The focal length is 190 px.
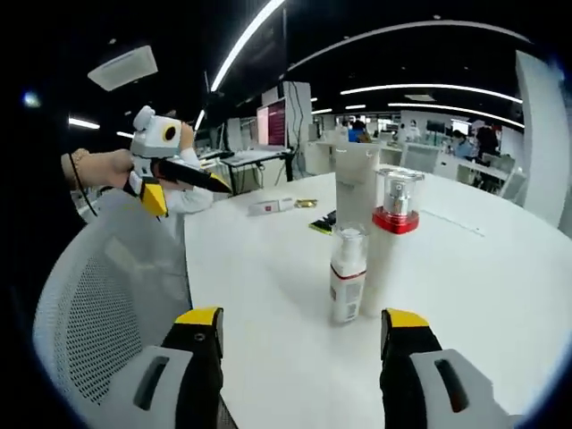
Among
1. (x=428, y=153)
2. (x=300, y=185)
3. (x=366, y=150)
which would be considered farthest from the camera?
(x=428, y=153)

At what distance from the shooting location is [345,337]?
0.587 ft

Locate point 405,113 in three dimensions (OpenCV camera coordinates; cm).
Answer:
(333.0, -336.2, 441.2)

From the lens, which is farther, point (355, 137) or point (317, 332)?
point (355, 137)

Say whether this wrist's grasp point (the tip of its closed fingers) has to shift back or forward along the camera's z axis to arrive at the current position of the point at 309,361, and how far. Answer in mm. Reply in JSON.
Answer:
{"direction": "forward", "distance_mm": 29}

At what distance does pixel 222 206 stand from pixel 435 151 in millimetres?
1954

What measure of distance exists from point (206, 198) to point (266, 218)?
27.3 cm

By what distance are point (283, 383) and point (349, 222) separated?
18.3cm

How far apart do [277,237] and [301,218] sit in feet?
0.326

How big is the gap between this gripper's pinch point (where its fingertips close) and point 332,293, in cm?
5.6

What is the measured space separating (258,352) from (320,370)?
7.0 cm

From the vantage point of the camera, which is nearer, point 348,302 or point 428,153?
point 348,302

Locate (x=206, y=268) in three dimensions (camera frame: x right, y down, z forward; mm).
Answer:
(-166, 84, 311)

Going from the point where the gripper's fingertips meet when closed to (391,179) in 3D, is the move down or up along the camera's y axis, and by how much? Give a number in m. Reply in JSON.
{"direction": "up", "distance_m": 0.091}

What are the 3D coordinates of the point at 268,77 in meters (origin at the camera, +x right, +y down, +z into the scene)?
(-0.119, -0.603, 0.605)

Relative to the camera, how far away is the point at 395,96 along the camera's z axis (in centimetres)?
433.1

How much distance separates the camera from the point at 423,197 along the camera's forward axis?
54.7 cm

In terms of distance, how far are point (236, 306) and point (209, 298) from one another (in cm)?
4.9

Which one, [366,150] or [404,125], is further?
[404,125]

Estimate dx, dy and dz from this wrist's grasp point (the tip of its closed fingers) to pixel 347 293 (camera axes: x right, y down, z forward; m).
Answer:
(0.035, 0.011, 0.035)

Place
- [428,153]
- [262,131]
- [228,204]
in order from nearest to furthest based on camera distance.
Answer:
[228,204]
[262,131]
[428,153]

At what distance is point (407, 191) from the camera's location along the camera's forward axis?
0.134 meters

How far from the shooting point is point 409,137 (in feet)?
15.100

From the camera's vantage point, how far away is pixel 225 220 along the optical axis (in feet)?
1.651

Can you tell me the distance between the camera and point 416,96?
4030 millimetres

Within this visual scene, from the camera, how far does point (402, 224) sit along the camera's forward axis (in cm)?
13.8

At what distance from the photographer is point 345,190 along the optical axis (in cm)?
19.2
